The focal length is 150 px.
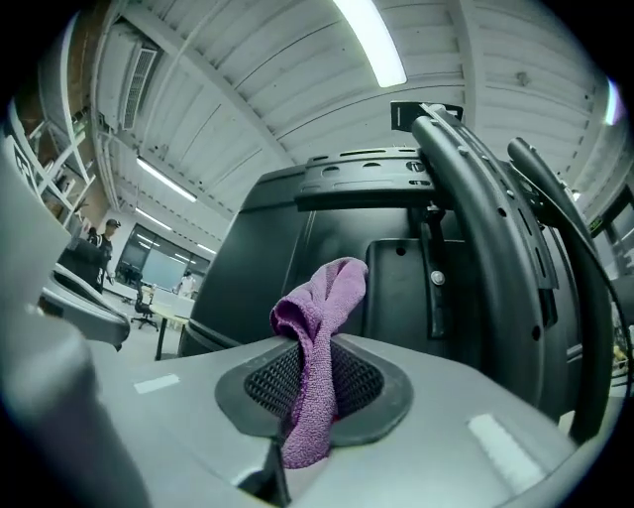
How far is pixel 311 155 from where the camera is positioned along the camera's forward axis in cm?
159.1

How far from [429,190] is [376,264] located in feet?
0.381

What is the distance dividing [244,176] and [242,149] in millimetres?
460

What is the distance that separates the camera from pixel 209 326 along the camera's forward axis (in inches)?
9.90

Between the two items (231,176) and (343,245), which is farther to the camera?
(231,176)

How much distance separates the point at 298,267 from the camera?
25.4 centimetres

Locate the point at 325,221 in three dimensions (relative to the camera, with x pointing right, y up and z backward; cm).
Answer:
(1.7, 6.5, -28.7)

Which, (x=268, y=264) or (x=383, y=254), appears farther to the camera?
(x=268, y=264)

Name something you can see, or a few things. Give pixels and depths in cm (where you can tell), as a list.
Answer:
- panel (297, 259): 26.3 cm
- cloth (317, 326)

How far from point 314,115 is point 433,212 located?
5.441 ft

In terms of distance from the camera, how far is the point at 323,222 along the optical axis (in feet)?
0.940

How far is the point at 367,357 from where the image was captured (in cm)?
6.7

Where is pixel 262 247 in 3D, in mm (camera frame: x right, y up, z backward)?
(-116, 16, -307)

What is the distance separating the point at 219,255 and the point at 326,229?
0.933ft

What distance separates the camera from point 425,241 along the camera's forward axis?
17.5 centimetres

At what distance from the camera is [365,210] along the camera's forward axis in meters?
0.268

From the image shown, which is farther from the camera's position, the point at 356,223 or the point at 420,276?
the point at 356,223

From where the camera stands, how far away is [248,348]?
0.233ft
